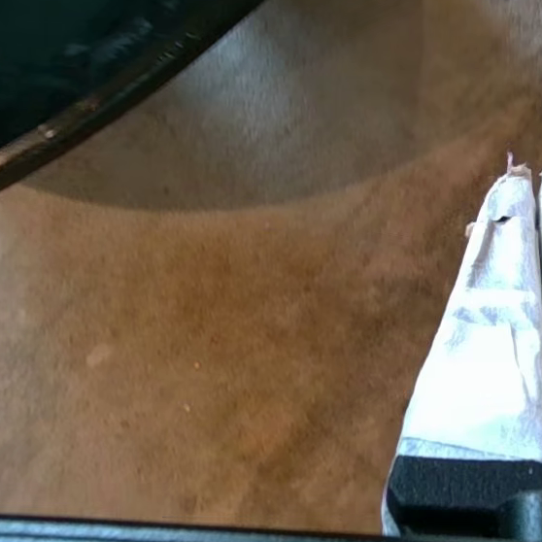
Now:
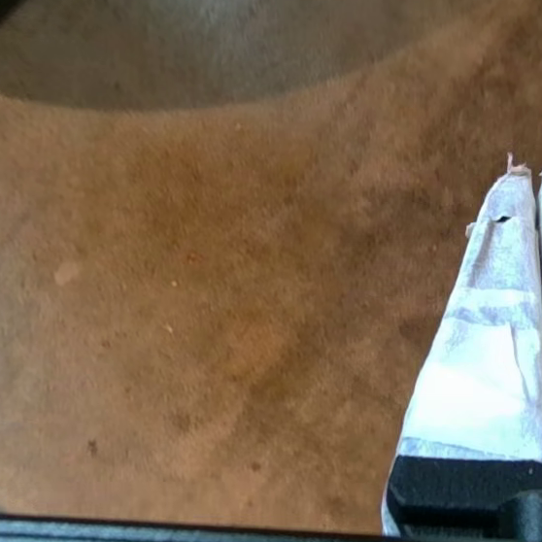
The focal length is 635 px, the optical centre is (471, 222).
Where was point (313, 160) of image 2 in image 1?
[330, 254]
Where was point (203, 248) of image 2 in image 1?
[226, 332]
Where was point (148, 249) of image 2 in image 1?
[176, 333]
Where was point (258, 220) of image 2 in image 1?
[278, 307]
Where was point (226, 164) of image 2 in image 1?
[254, 257]
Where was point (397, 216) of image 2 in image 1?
[403, 303]
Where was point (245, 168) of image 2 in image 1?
[270, 260]
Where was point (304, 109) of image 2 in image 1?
[325, 210]
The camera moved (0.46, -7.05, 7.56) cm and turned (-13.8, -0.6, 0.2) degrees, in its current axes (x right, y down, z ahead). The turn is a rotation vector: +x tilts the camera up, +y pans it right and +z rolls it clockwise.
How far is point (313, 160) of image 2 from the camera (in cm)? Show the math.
Match in image 1: (330, 254)
Lens distortion: small
Corrected for the turn = (330, 254) rotated by (13.8, 0.6, -0.2) degrees = (334, 100)
Shift in y = 100 - 160 = -60 px
Pixels from centre = 100 - 222 = -122 px
Depth = (focal length * move down - pixels from centre * move ahead) / shift = (635 * (-7.05) - (-122) * 7.56) / (-60) = (-4476.75 - (-922.32)) / (-60) = -3554.43 / (-60) = 59.2 cm
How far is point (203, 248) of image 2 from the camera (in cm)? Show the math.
Match in image 1: (226, 332)
Lens distortion: small
Corrected for the turn = (226, 332) rotated by (13.8, 0.6, -0.2) degrees = (237, 179)
Shift in y = 179 - 248 = -69 px
Pixels from centre = 179 - 222 = -43 px
Depth = (focal length * move down - pixels from centre * move ahead) / shift = (635 * (-7.05) - (-43) * 7.56) / (-69) = (-4476.75 - (-325.08)) / (-69) = -4151.67 / (-69) = 60.2 cm
